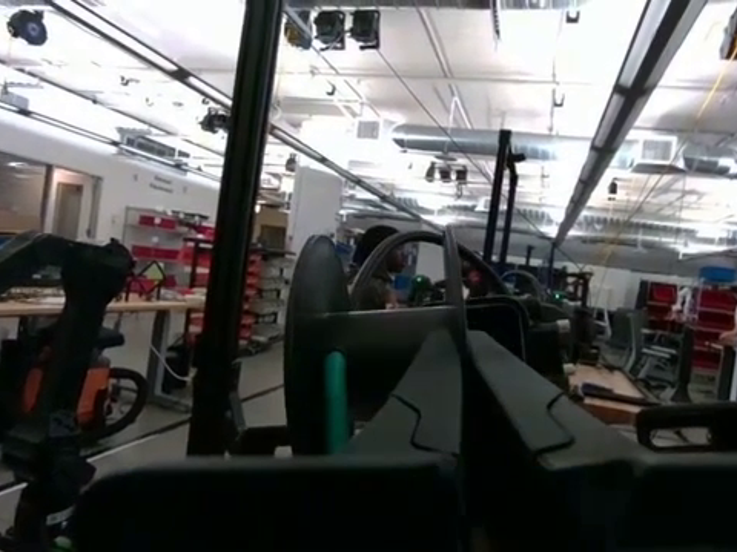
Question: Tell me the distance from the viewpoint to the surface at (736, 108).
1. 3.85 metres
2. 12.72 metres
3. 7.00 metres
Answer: 1

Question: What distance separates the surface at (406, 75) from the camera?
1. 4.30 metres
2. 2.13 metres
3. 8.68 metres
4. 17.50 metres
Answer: 1

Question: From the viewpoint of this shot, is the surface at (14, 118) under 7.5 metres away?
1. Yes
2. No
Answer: 1

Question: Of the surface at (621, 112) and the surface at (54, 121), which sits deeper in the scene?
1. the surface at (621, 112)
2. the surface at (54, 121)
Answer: 2

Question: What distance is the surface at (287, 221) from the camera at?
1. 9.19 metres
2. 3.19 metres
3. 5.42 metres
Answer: 3

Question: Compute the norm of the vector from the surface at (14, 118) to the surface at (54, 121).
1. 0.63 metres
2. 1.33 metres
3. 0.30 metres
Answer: 3

